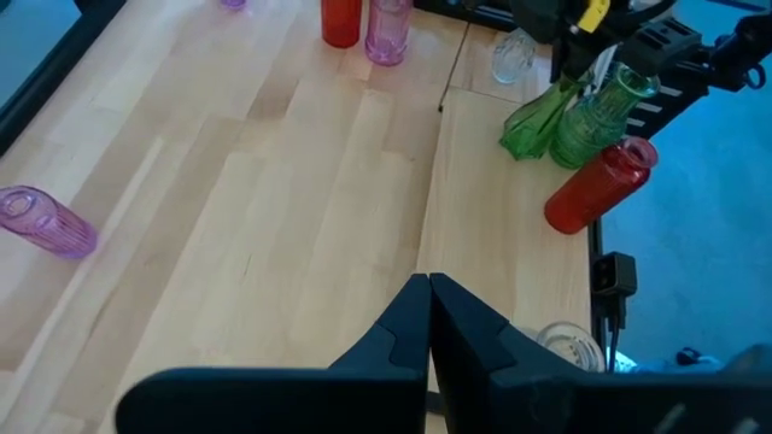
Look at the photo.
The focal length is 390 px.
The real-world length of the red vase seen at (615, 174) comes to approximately 130 mm.
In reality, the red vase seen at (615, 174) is 48 mm wide.
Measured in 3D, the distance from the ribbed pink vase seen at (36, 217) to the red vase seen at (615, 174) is 545 mm.
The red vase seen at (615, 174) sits 371 mm from the camera.
